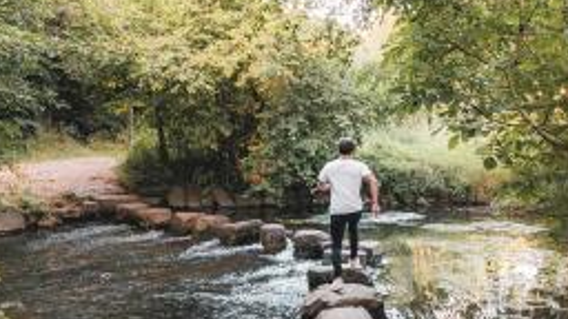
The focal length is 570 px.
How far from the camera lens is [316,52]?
518 inches

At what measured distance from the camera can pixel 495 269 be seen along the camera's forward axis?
28.9 feet

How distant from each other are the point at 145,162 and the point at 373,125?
6373 mm

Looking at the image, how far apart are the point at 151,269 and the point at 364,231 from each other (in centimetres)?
485

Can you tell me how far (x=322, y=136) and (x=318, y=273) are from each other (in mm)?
6817

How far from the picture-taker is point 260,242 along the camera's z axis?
10869 millimetres

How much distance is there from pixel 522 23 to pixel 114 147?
24.3m

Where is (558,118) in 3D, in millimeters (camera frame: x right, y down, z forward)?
(1672, -251, 3299)

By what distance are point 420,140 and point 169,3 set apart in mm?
10678

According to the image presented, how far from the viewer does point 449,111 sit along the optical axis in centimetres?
325

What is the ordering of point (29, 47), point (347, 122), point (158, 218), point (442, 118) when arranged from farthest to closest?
point (347, 122) → point (158, 218) → point (29, 47) → point (442, 118)

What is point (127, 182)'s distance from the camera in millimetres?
15868

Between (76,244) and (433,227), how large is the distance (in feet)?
23.5

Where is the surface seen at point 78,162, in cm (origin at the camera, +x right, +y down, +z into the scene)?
(-699, 4, 2073)

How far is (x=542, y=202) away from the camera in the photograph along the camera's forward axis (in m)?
3.53

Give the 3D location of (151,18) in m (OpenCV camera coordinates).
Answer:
(-3.03, -3.35, 13.63)

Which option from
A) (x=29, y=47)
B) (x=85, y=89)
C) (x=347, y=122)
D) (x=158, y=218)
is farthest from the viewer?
(x=85, y=89)

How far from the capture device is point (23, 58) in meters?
9.99

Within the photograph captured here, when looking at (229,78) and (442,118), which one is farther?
(229,78)

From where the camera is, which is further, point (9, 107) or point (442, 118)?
point (9, 107)

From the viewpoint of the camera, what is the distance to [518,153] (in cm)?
339

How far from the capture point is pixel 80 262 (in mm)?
9373

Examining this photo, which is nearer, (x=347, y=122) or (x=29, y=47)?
(x=29, y=47)
